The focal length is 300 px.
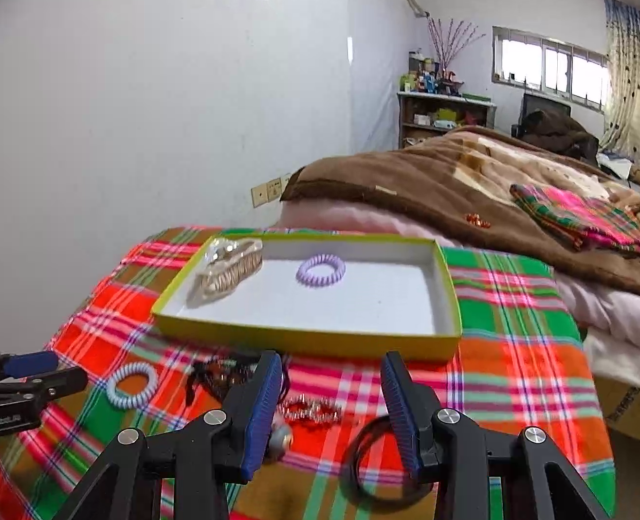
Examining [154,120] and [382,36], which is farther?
[382,36]

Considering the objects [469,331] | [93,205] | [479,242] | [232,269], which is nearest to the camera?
[469,331]

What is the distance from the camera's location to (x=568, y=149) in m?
1.44

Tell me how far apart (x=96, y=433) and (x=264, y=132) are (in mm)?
1240

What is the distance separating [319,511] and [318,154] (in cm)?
156.3

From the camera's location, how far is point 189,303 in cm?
31.1

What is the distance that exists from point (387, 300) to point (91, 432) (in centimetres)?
31.2

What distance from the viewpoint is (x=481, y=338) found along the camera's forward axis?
237 mm

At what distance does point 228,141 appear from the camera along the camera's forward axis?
106.9 cm

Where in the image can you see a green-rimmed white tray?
[307,338]

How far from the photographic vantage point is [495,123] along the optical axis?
1987 mm

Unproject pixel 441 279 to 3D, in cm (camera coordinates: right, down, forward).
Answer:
(12.3, 1.9, 28.5)

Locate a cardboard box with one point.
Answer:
(637,405)

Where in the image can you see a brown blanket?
(453,186)

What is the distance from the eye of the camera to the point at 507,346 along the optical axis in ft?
0.74

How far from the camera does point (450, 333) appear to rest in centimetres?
23.1

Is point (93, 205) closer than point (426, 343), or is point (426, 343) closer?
point (426, 343)

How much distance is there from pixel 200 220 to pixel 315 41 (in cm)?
105.4

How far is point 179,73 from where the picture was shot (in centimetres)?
79.7

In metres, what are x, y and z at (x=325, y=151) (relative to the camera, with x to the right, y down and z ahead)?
(0.029, -0.596, 1.563)

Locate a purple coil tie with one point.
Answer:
(321,271)

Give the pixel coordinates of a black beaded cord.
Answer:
(218, 373)

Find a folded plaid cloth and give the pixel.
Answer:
(583, 215)
